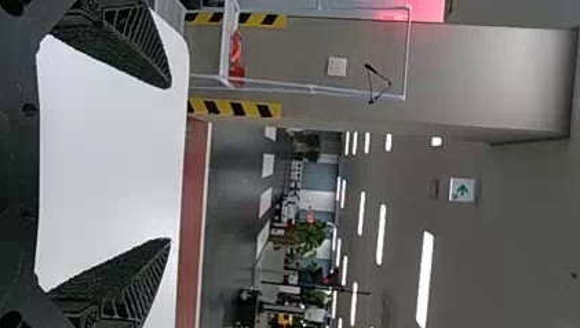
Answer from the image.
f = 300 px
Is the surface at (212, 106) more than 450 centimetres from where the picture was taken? no
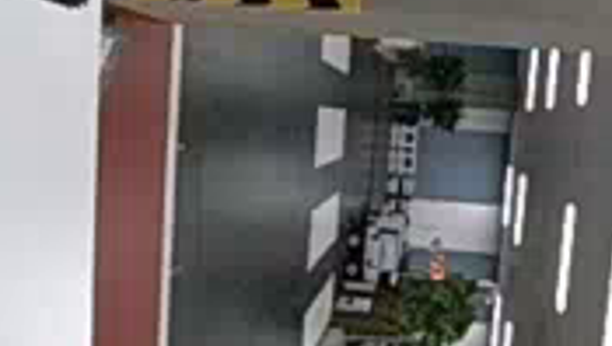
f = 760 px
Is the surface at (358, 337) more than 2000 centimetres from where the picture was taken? no
